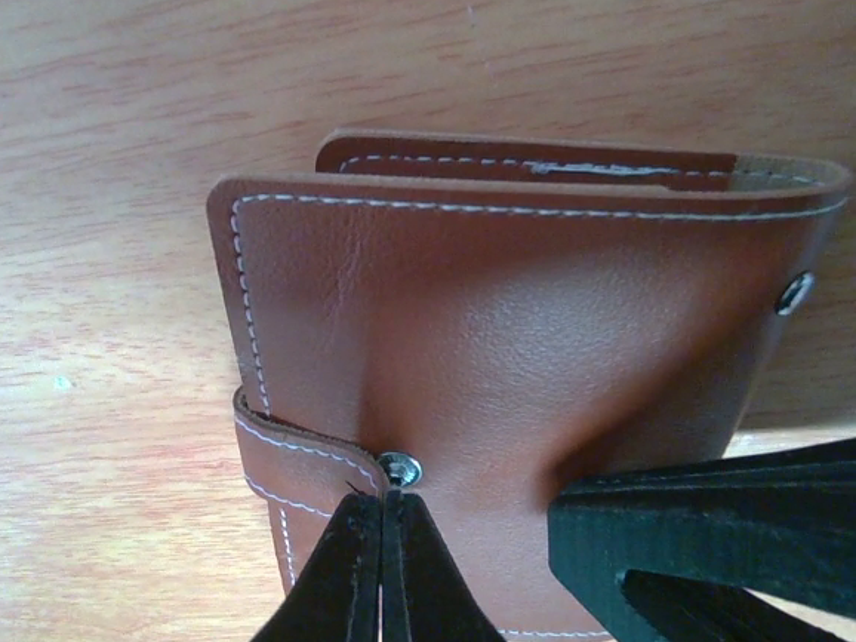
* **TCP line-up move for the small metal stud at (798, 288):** Right: 6.0 cm, up: 4.0 cm
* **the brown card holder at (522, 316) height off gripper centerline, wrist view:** Up: 3.5 cm
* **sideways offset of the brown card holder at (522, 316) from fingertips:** Right: 2.1 cm
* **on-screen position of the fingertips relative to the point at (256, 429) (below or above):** Below
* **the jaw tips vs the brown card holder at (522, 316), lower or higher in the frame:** Lower
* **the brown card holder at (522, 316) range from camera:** 8.6 cm
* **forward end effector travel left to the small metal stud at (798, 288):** 0.7 cm
